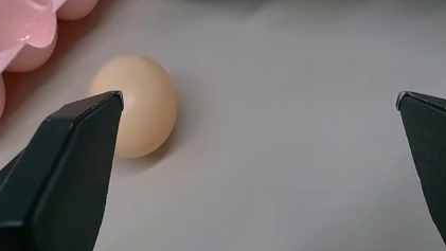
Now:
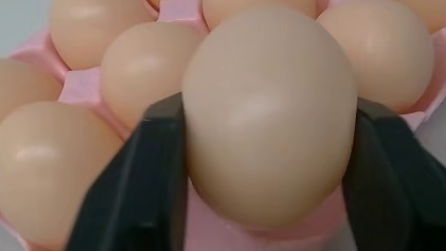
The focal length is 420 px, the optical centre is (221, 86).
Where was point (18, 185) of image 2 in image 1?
out of view
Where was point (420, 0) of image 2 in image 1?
out of view
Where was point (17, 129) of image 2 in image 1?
out of view
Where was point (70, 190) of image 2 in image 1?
out of view
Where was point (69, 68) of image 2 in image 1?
out of view
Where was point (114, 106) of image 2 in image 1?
out of view
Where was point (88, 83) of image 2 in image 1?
out of view
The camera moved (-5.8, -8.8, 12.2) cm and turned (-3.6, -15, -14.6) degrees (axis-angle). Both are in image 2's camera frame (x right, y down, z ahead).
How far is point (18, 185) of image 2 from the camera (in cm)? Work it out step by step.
In image 1: out of view, so can't triangulate
Depth: about 11.0 cm
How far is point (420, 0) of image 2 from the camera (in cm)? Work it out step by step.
In image 1: out of view, so can't triangulate
Depth: about 14.5 cm
